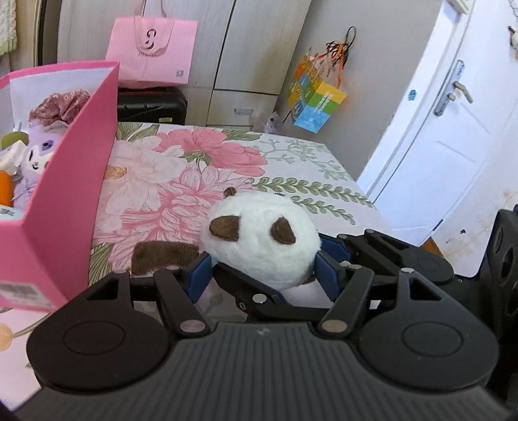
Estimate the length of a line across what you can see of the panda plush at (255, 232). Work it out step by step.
True size ≈ 7.1 cm
Opposite edges: (208, 213), (315, 257)
Size in pixels = √((315 - 208)² + (257 - 213)²) = 116 px
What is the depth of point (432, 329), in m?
0.049
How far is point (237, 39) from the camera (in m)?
0.837
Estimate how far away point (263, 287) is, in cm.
11.5
